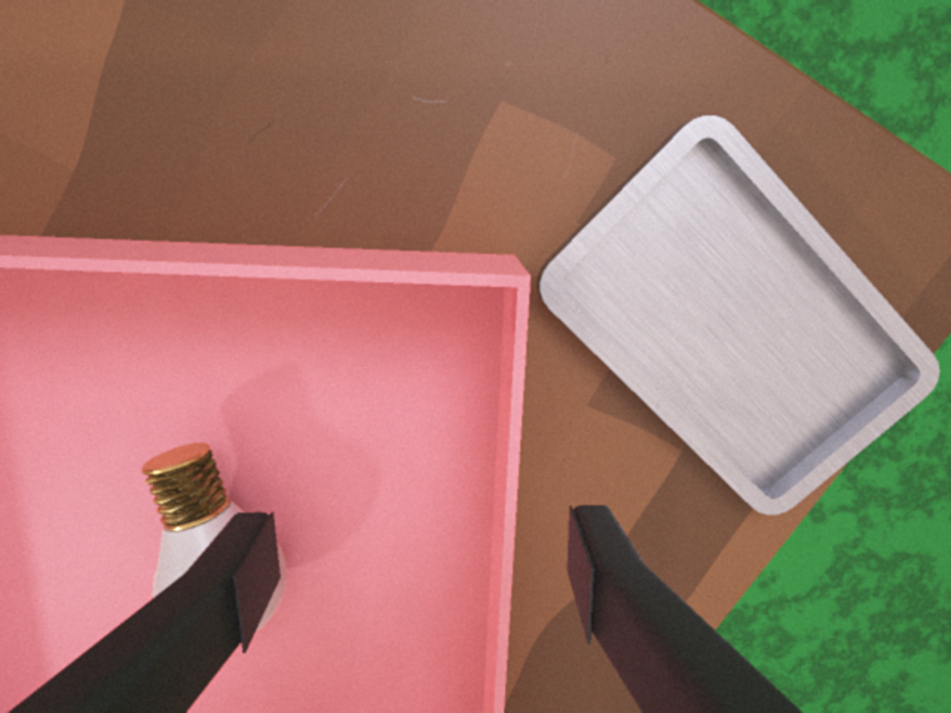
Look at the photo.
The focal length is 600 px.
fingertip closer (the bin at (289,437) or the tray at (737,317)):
bin
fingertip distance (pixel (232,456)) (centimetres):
15
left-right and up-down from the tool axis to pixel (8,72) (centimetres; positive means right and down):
-16, -12
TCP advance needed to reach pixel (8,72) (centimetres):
12
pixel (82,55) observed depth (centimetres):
22
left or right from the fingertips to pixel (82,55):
left
